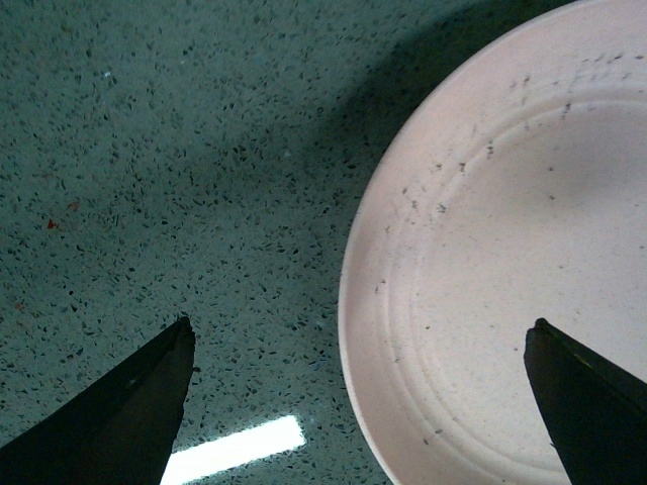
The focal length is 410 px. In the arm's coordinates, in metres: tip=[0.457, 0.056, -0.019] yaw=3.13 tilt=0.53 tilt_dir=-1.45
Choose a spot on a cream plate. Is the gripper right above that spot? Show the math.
Cream plate: pixel (501, 217)
Where the gripper would land: (355, 307)
Gap right in the image ~ 0.061 m
Gap up in the image ~ 0.036 m
Image right, in the arm's axes = (cos(yaw), sin(yaw)) = (cos(3.13), sin(3.13)) = (-1.000, 0.012)
Image up, in the arm's axes = (-sin(yaw), cos(yaw)) = (-0.012, -1.000)
Move = gap right * image right + gap up * image up = 0.061 * (-1.000, 0.012) + 0.036 * (-0.012, -1.000) = (-0.061, -0.035) m
New position = tip + move = (0.457, 0.056) + (-0.061, -0.035) = (0.396, 0.021) m
Distance to move = sqrt((-0.061)**2 + (-0.035)**2) = 0.070 m
Lined up (within 0.02 m)? 0.070 >= 0.02, so no
